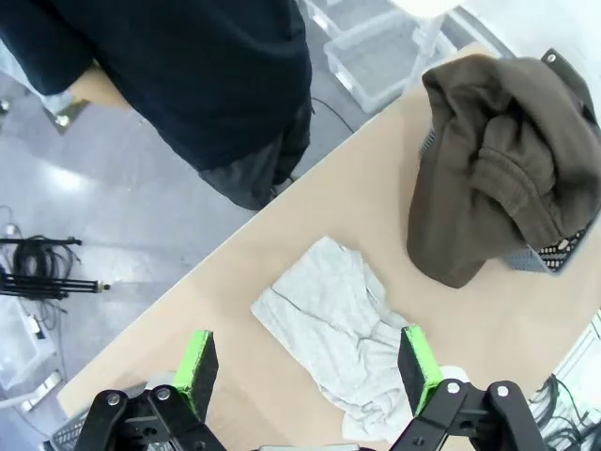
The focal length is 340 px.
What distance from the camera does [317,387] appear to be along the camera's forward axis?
1.674ft

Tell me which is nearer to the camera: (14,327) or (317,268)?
(317,268)

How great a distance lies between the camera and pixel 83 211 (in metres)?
1.528

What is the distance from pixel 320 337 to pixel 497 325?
1.016 ft

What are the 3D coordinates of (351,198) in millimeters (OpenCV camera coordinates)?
(84, -46, 549)

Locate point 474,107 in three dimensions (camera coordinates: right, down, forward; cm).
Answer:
(22.7, -15.5, 38.2)

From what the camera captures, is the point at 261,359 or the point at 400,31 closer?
the point at 261,359

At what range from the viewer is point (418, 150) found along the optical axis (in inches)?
21.77

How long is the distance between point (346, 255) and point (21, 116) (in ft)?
8.070

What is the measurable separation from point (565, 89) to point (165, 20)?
50.4 cm

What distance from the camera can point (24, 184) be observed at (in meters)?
1.596

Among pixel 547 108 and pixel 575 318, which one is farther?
pixel 575 318

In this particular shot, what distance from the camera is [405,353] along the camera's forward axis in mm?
124

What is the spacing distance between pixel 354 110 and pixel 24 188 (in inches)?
77.68

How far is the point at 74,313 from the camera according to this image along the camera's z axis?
4.783 feet

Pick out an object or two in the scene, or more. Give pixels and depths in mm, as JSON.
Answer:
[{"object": "T-shirt", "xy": [328, 329], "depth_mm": 496}]

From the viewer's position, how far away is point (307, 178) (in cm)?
55.9

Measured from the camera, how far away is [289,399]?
20.08 inches
